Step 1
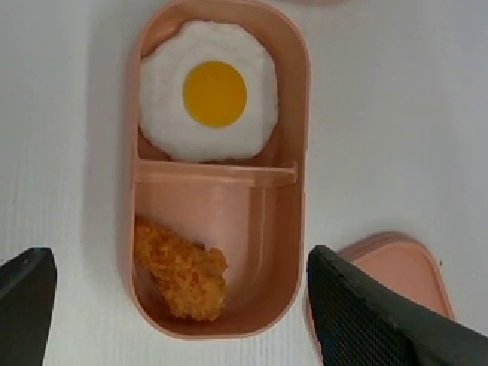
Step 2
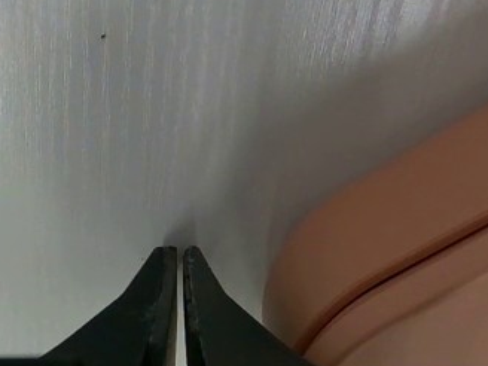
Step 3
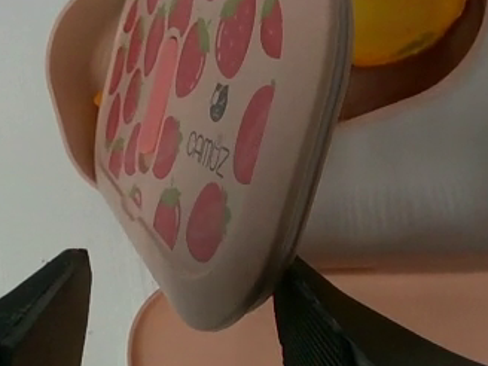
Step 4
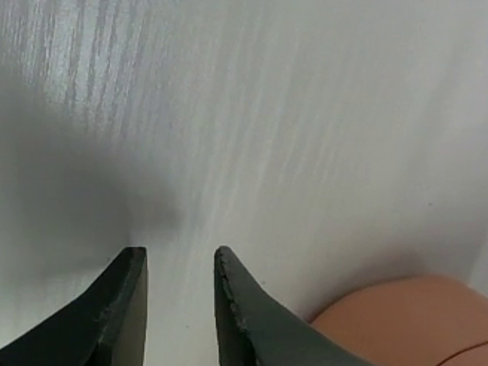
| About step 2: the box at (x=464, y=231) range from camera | 102 mm |
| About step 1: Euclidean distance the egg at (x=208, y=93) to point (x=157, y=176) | 59 mm |
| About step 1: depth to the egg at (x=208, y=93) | 348 mm |
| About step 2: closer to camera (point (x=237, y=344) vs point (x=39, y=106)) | point (x=237, y=344) |
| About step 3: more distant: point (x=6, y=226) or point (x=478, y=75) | point (x=6, y=226) |
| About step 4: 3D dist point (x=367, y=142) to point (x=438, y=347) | 64 mm |
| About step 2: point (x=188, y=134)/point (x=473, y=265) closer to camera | point (x=473, y=265) |
